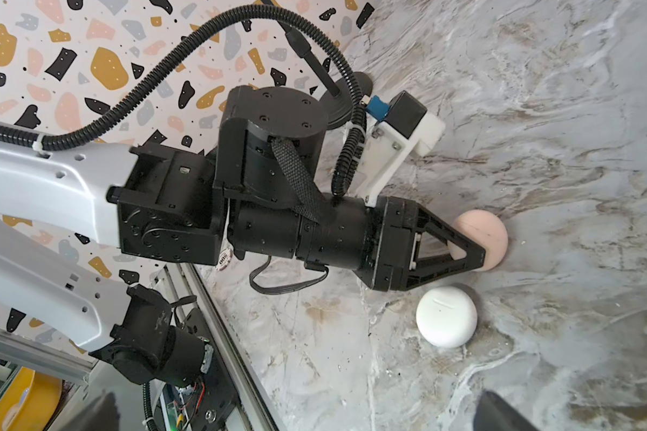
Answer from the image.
Exercise: find the lateral displacement from the fingertips to the round white case @ (445, 315). Give it in metres. Positive means right.
0.128
What's the approach-axis offset to the pink case @ (483, 232) from the fingertips (metres)?
0.201
Would the round white case @ (445, 315) remain out ahead of the end effector after it moves 0.3 m forward?
nope
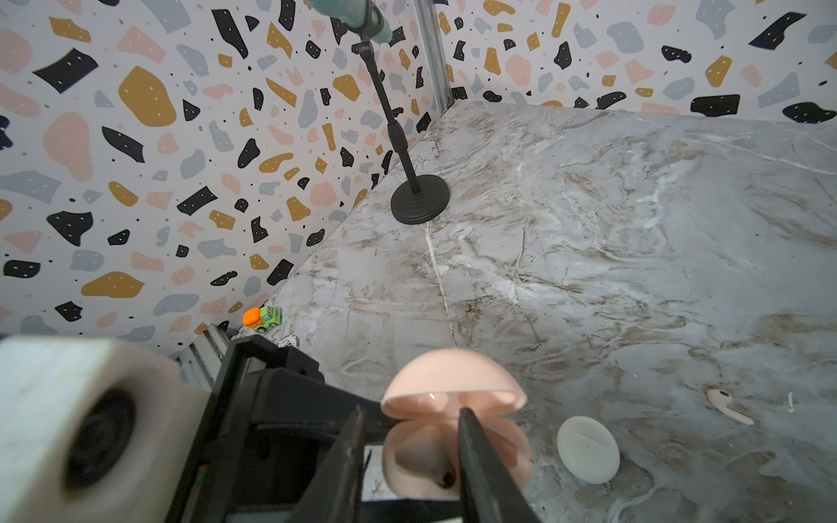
Exercise: find the lateral displacement from the fingertips to the closed white round plastic case @ (587, 449). Give it in metres. Count right as positive.
0.160
What's the approach-axis offset to the closed white round plastic case @ (587, 449) from the fingertips (metres)?
0.100
